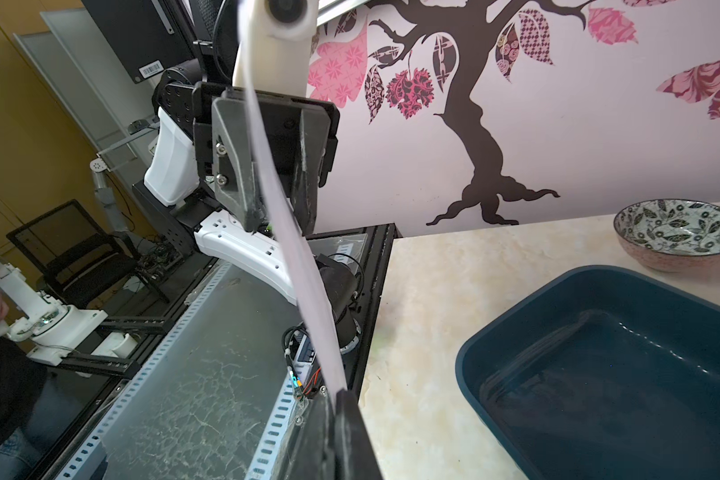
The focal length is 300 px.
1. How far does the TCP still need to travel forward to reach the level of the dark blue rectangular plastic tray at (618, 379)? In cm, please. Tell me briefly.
17.0 centimetres more.
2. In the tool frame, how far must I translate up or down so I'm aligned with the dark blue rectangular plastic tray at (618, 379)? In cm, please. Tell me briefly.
Shift 18.6 centimetres down.
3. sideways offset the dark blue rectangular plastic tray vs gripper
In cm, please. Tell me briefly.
It's 30.8 centimetres to the right.
